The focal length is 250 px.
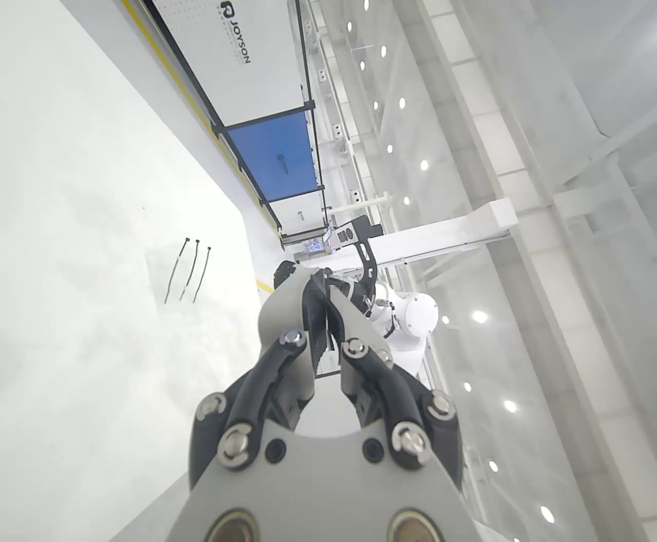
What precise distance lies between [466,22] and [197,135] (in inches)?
166.74

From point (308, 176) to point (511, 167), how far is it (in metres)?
2.67

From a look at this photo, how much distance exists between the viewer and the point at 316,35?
506.5cm

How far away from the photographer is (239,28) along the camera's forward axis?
1.50 m

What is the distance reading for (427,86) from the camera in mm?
4134

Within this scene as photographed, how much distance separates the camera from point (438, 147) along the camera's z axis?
13.699ft

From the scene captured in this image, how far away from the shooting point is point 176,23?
1.42 m

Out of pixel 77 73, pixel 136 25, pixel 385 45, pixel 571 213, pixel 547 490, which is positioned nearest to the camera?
pixel 77 73

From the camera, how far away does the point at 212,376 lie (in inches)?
15.44

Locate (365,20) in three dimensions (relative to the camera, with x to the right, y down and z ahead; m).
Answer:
(0.835, -5.556, 4.726)

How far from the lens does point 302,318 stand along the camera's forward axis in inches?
4.17

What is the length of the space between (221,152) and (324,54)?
5.31 m

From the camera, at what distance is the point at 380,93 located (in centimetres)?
490.1

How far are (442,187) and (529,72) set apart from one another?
5.960 feet

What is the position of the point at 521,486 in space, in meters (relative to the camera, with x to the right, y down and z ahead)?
(2.895, 2.957, 3.291)

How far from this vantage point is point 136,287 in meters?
0.29

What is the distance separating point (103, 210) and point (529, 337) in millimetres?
4012

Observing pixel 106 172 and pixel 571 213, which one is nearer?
pixel 106 172

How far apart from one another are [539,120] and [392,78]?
314.5cm

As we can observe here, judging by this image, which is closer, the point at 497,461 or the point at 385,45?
the point at 497,461

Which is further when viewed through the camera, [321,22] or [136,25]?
[321,22]

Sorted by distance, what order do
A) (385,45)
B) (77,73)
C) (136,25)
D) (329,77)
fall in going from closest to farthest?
(77,73) < (136,25) < (385,45) < (329,77)

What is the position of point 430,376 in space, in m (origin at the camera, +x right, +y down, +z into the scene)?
(2.319, 1.985, 5.082)
